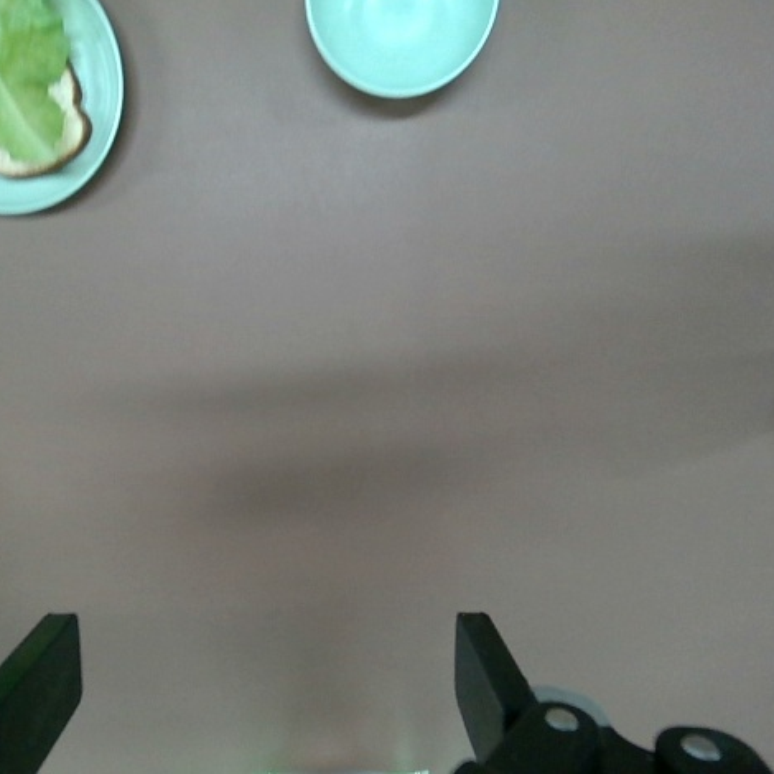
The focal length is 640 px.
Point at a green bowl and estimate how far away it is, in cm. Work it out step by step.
Location: (394, 40)
Edge pixels: (313, 41), (484, 41)
Apparent size = 484 - 313 = 171 px
Actual size ≈ 12.3 cm
Distance = focal length × actual size / apparent size = 640 × 12.3 / 171 = 46.0 cm
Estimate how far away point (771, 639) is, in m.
0.608
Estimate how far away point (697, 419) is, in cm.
56.2
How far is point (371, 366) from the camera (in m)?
0.558
